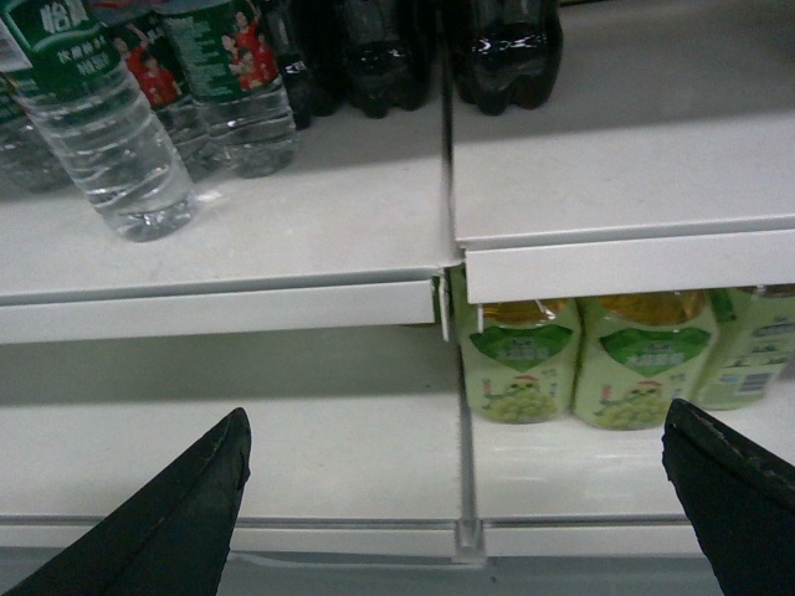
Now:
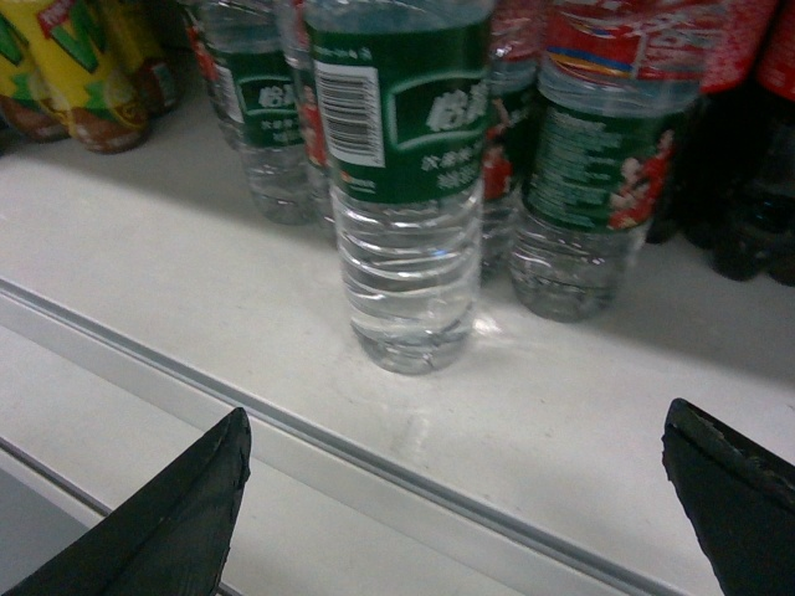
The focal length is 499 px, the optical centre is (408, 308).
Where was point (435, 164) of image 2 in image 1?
[68, 57]
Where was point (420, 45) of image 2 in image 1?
out of view
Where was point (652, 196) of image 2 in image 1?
[262, 62]
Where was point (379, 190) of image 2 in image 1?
[40, 85]
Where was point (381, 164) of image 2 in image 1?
[30, 64]
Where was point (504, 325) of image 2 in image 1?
[224, 191]
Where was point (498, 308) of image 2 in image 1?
[220, 184]
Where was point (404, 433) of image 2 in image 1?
[158, 269]
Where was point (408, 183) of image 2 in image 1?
[56, 74]
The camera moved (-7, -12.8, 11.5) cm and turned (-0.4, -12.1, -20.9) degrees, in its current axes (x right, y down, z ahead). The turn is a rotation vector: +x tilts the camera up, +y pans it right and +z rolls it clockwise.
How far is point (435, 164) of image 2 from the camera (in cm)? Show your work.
Same point in image 1: (68, 57)
Lens distortion: small
Corrected for the turn = (68, 57) rotated by (0.4, 12.1, 20.9) degrees = (300, -2)
Parallax in y = -2 - 164 = -166 px
Pixels from centre = -2 - 308 = -310 px
Depth = (focal length * move down - pixels from centre * move ahead) / parallax = (499 * (-12.8) - (-310) * 11.5) / (-166) = (-6387.2 - (-3565)) / (-166) = -2822.2 / (-166) = 17.0 cm
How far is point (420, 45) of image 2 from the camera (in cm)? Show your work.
Same point in image 1: out of view, so can't triangulate
Estimated depth ~ 13.8 cm
